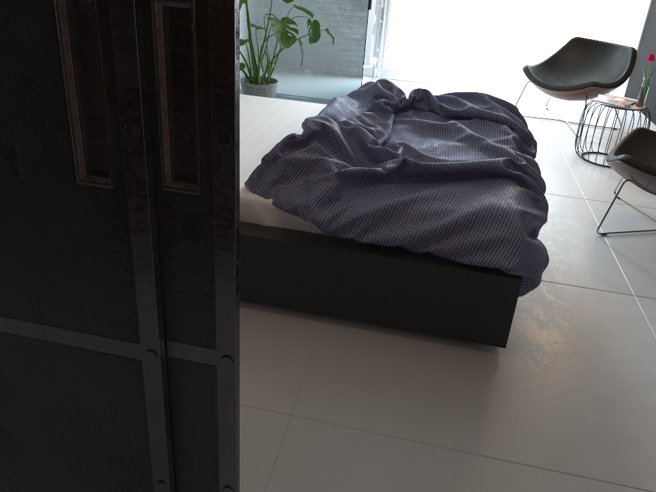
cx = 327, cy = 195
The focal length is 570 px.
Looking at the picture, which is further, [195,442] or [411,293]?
[411,293]

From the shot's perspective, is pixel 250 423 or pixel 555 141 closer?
pixel 250 423

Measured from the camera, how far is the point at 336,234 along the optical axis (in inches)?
82.6

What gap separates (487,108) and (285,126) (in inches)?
41.9

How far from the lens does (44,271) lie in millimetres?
944

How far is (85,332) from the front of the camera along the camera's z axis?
981 mm

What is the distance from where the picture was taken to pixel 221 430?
3.40 feet

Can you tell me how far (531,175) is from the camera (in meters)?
2.44

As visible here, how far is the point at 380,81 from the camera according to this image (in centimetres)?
314

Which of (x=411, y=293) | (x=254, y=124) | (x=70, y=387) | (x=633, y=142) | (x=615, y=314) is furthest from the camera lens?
(x=633, y=142)

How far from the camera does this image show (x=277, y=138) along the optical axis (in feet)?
9.25

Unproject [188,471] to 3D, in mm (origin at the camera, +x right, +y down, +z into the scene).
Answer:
(-272, 539, 1104)

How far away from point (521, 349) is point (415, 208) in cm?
67

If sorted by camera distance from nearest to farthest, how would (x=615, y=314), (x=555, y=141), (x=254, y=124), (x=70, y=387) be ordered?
(x=70, y=387)
(x=615, y=314)
(x=254, y=124)
(x=555, y=141)

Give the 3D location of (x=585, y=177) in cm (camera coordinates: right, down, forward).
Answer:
(175, -12, 383)

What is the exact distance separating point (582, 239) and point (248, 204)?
72.9 inches

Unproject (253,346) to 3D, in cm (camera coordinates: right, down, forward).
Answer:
(-27, 55, 205)

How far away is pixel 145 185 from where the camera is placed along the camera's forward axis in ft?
2.73

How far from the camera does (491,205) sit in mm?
2045

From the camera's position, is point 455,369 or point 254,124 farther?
point 254,124

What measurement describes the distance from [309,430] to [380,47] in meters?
4.93

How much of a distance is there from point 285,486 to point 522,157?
1.67m

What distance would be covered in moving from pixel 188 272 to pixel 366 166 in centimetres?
159
